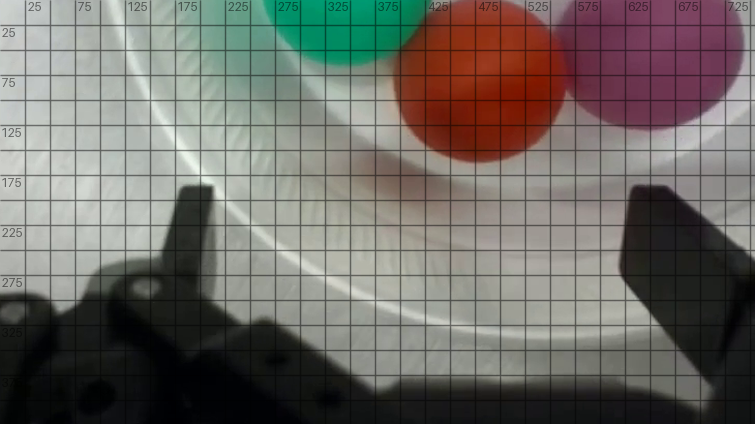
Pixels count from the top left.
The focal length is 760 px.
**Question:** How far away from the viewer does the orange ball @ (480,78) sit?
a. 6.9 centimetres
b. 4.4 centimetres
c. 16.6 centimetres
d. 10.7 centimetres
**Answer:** c

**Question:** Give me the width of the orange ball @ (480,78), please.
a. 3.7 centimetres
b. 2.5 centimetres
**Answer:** a

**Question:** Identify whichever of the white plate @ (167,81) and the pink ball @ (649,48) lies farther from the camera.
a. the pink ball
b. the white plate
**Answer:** b

